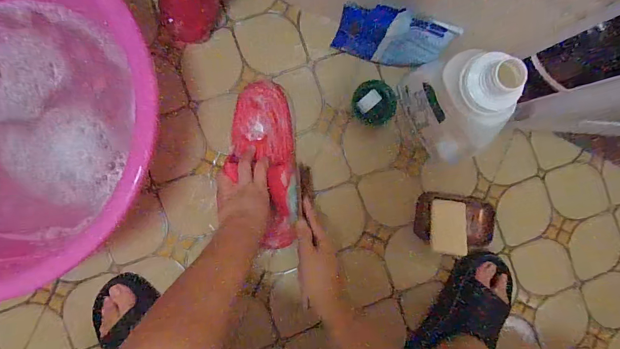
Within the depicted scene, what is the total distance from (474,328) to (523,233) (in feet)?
0.74

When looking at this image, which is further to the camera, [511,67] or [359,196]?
[359,196]

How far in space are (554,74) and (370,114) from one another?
0.27 metres

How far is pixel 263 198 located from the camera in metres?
0.51

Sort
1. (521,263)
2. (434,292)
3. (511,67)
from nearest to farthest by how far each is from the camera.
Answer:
(511,67) → (434,292) → (521,263)

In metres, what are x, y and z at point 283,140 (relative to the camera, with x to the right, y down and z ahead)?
(-0.041, -0.053, 0.540)

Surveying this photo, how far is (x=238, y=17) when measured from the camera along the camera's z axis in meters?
0.56

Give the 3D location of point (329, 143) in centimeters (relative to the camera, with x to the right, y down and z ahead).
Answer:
(3.3, -5.3, 57.8)

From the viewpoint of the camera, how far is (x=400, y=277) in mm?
547

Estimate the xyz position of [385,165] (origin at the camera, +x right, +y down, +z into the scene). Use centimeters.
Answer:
(12.7, -1.5, 57.5)

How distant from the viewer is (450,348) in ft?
1.65

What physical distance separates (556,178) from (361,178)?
0.34 metres

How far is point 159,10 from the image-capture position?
0.54m

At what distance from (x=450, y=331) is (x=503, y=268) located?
5.57 inches

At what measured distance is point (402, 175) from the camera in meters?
0.57

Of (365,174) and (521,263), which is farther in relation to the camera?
(521,263)

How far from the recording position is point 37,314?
0.56m

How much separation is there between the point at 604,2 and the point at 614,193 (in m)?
0.36

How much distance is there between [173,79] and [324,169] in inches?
11.27

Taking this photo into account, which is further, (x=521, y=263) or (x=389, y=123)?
(x=521, y=263)

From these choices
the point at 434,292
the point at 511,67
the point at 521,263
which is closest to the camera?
the point at 511,67

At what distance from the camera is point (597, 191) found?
599mm

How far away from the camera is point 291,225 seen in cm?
50.6
